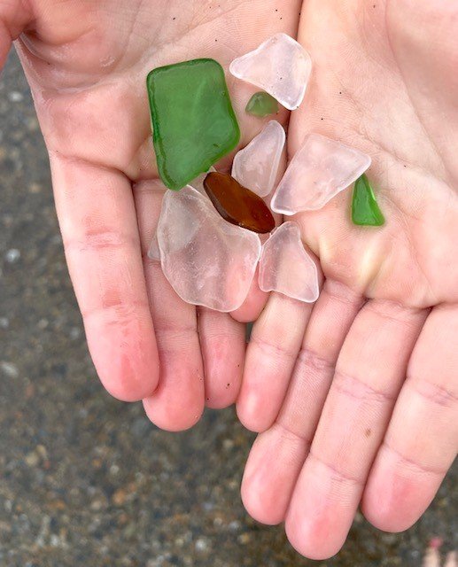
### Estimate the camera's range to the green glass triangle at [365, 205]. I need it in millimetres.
331 millimetres

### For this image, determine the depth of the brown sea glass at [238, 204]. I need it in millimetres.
336 millimetres

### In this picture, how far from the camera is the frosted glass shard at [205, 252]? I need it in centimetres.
34.0 centimetres

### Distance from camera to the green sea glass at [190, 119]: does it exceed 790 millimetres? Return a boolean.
false

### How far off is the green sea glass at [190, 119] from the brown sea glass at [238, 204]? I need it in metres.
0.029 metres

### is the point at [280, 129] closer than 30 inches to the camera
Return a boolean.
true

